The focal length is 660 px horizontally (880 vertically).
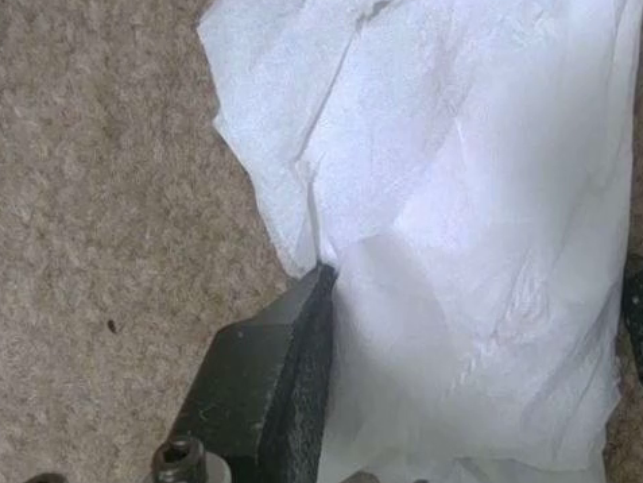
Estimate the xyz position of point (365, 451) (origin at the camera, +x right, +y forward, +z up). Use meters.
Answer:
(0.009, 0.123, -0.030)

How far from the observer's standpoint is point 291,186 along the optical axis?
12.1 centimetres

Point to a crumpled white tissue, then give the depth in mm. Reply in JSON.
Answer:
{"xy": [465, 167], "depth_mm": 109}

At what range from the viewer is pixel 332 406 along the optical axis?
12.2 centimetres

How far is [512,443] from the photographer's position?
11.3 cm

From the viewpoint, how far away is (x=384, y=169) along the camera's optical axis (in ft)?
0.371

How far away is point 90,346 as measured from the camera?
0.140 m

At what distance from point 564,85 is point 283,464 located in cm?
6.4

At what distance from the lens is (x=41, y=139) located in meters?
0.141

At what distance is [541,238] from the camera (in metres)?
0.106

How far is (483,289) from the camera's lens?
0.111 meters

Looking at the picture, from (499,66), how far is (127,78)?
7.4 centimetres

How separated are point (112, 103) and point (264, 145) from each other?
0.113 ft

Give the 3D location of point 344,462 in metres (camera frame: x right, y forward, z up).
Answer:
(0.005, 0.126, -0.032)

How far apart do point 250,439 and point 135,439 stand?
0.206 feet
